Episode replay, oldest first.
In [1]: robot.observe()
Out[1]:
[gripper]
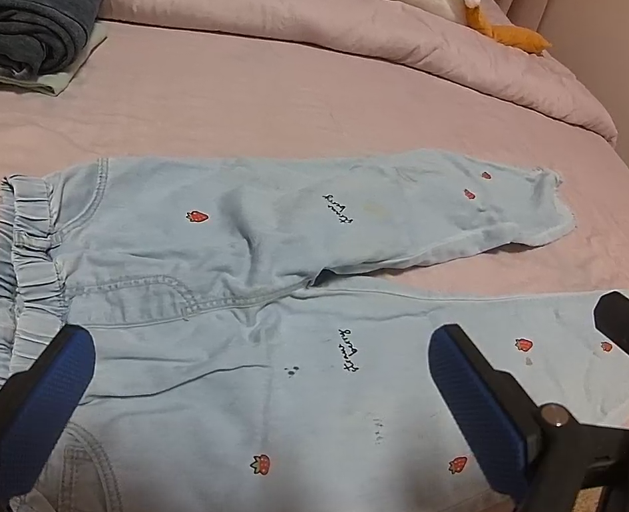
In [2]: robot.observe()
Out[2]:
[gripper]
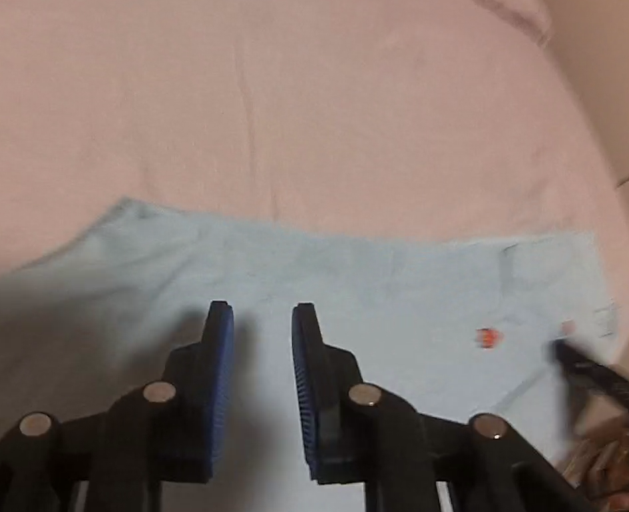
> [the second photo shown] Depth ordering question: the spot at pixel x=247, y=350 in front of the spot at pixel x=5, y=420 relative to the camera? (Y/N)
N
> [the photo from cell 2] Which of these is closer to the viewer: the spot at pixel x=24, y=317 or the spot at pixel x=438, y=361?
It looks like the spot at pixel x=24, y=317 is nearer.
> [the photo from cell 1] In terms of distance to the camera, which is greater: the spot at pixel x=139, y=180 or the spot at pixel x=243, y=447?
It would be the spot at pixel x=139, y=180.
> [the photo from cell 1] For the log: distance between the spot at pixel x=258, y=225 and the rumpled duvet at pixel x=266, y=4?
About 46 cm.
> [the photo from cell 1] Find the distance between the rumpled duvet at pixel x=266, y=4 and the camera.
I'd estimate 56 cm.
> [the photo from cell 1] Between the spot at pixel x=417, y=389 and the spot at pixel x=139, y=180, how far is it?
They're about 27 cm apart.
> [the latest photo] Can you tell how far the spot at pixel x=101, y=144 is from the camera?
14 cm, roughly.
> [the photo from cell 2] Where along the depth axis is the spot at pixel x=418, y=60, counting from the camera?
Depth: 33 cm.
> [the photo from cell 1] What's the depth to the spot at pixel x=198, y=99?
Approximately 44 cm.
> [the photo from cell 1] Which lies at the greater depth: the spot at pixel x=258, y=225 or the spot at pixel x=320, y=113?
The spot at pixel x=320, y=113 is deeper.
